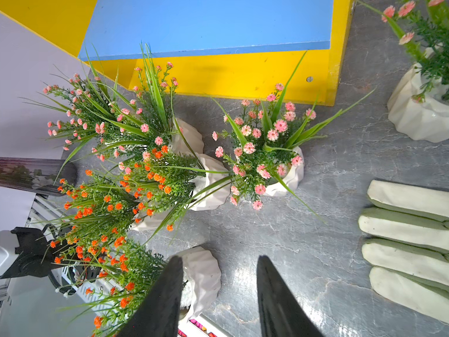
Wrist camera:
**find the forward offset of the gardening glove at <433, 229> from the fingertips along the gripper's axis
Give it in centimetres.**
approximately 10.8cm

**In the left-right direction, how far is the gardening glove at <433, 229> from the fingers? Give it in centimetres.**
24.9cm to the right

